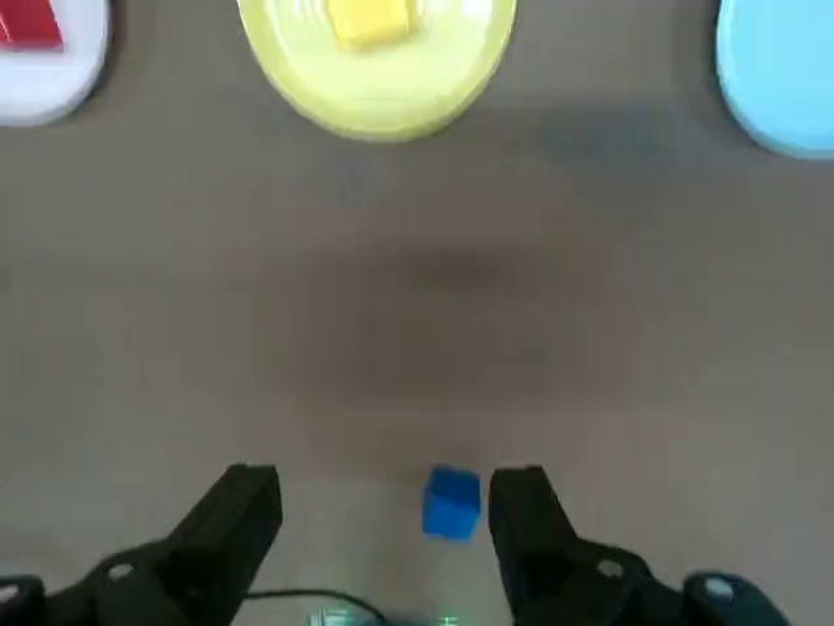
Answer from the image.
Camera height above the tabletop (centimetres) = 40
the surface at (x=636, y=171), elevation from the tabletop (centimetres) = 0
